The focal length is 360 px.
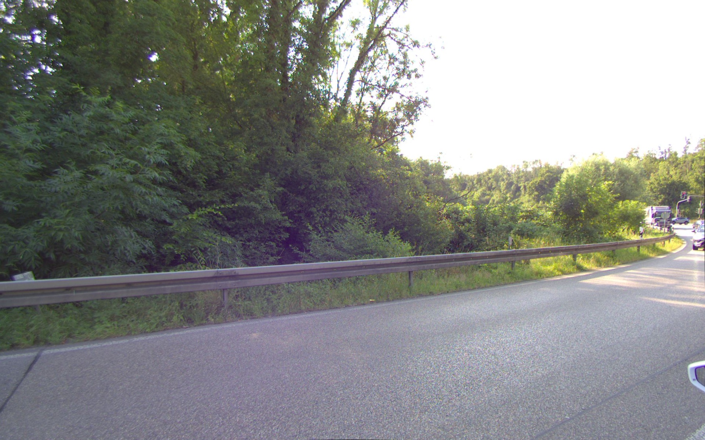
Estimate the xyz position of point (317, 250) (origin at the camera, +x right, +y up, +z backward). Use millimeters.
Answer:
(-1208, -859, -11720)

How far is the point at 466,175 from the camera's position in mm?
24975

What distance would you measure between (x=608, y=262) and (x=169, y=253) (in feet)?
48.5

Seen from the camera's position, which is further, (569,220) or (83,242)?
(569,220)

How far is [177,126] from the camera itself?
952 cm

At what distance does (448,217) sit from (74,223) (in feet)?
65.6

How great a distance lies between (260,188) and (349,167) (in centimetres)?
767

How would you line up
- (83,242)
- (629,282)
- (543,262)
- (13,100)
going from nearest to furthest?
1. (83,242)
2. (13,100)
3. (629,282)
4. (543,262)

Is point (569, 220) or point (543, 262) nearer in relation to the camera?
point (543, 262)

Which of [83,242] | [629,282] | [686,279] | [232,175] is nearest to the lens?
[83,242]

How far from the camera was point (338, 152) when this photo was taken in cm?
1500

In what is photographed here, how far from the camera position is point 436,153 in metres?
25.7

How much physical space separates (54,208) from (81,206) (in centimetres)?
34

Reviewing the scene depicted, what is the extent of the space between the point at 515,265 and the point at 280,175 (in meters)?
10.7

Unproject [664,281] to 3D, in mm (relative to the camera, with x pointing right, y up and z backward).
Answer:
(7911, -1454, -9261)

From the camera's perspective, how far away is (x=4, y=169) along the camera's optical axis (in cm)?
535

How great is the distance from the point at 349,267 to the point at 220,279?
7.97ft

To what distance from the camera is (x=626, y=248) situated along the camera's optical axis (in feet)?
57.7

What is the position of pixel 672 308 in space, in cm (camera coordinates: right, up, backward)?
(553, -143, -629)

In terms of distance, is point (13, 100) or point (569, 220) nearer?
point (13, 100)

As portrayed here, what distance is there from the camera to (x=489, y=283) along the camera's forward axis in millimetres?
8708

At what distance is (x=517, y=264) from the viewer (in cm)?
1130

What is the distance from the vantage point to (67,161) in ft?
21.3
